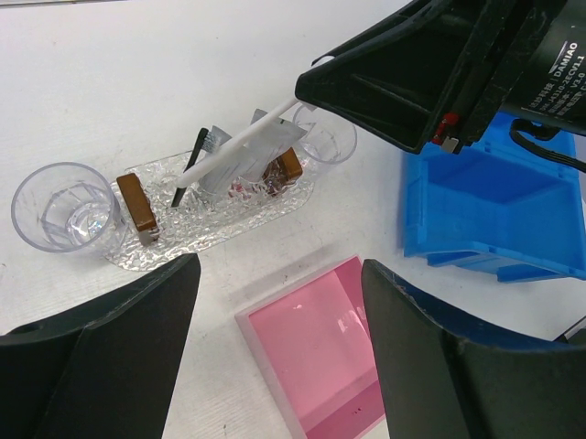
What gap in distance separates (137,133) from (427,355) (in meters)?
0.46

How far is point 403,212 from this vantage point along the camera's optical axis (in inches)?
21.60

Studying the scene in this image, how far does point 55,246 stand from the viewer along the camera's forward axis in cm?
34.7

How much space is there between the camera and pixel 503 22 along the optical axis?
0.471 feet

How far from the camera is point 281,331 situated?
437 millimetres

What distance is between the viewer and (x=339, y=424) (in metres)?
0.40

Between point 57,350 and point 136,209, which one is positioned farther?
point 136,209

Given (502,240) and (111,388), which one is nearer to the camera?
(111,388)

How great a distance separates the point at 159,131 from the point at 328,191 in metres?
0.24

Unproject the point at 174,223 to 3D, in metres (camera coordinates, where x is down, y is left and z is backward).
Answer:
(0.000, 0.139, -0.430)

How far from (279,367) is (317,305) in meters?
0.09

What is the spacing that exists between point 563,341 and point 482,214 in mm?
248

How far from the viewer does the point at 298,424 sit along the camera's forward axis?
13.80 inches

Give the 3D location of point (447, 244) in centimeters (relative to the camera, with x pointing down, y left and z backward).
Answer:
(2.6, -19.4, -44.6)

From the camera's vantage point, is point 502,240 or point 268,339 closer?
point 268,339

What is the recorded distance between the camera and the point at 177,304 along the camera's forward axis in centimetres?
12.4

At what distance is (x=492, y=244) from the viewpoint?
58.4 cm
